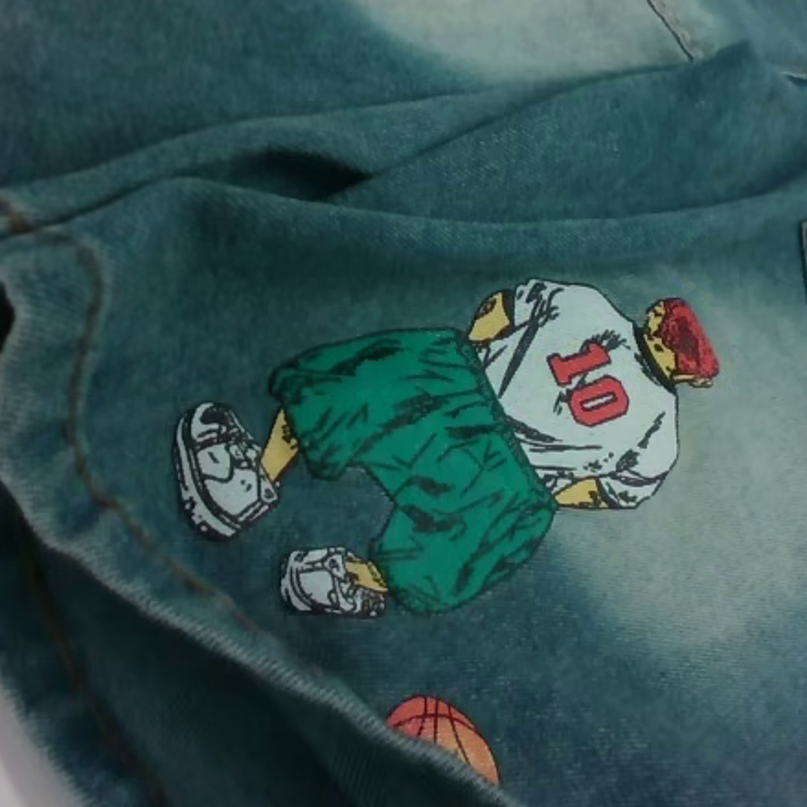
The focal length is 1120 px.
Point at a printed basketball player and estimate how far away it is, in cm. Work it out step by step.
Pixel: (497, 431)
Endpoints: (399, 331), (517, 567)
Size in pixels = √((517 - 399)² + (567 - 331)²) = 264 px
Physical size ≈ 5.7 cm
Depth = focal length · physical size / size in pixels = 1120 · 5.7 / 264 = 24.2 cm
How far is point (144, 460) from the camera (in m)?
0.198
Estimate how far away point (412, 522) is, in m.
0.228
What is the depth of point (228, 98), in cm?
24.6
